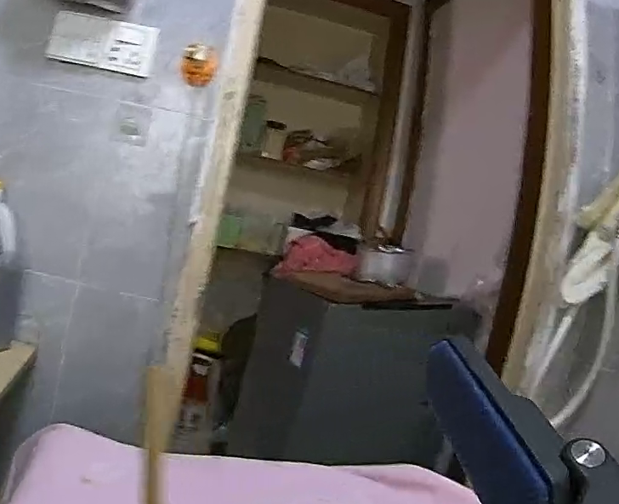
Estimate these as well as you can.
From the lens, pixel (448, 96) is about 73.9 in away.
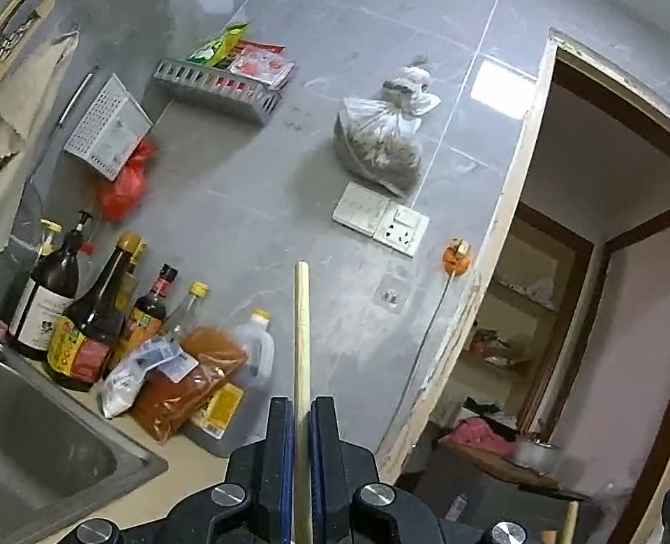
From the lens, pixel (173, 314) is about 30.0 in away.
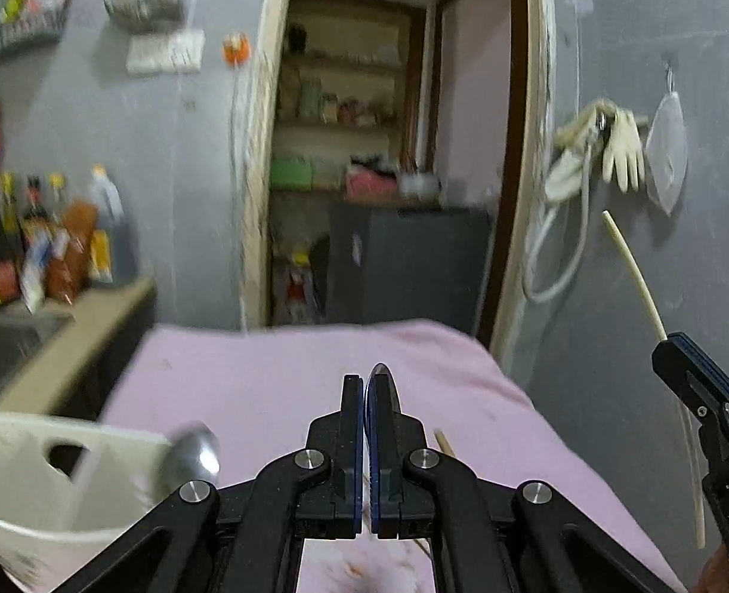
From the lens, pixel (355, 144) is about 79.2 in away.
